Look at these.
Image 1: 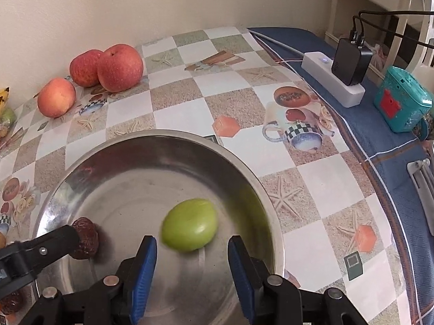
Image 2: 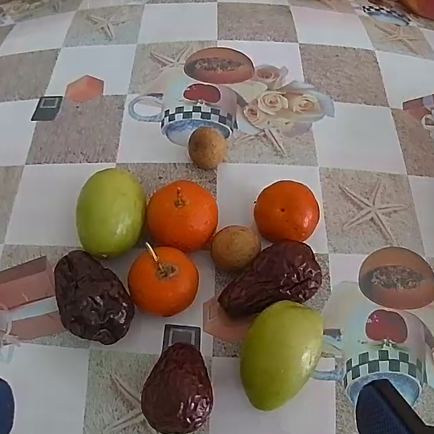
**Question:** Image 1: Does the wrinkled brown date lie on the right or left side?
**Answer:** left

